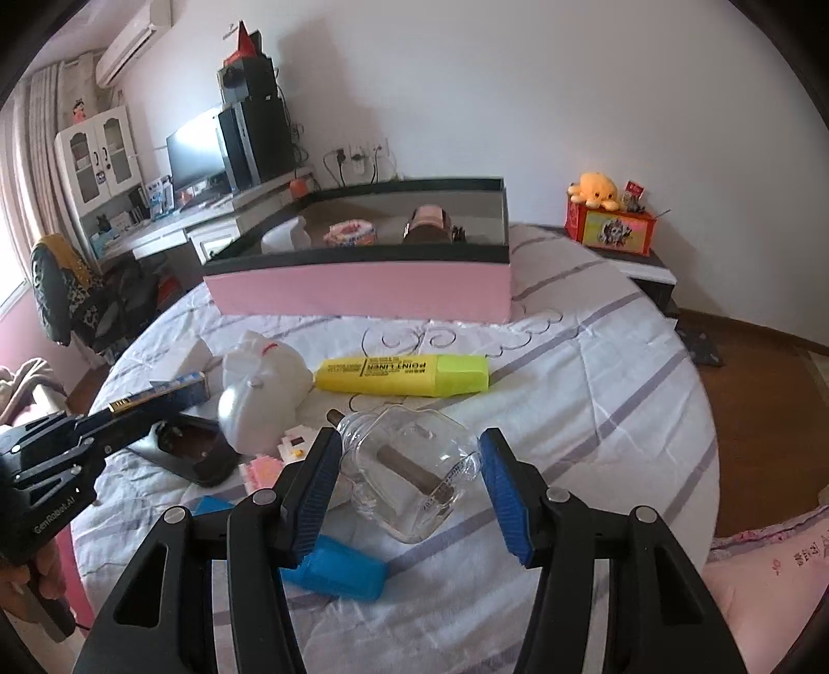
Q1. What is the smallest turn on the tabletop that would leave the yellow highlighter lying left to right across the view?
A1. About 7 deg.

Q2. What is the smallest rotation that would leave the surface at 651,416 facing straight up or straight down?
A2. About 0 deg.

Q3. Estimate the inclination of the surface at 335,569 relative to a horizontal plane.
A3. About 7 deg.

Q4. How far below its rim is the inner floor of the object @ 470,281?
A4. About 42mm.

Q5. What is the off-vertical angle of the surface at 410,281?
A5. About 2 deg.

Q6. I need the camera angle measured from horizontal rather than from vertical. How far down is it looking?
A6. About 38 deg.

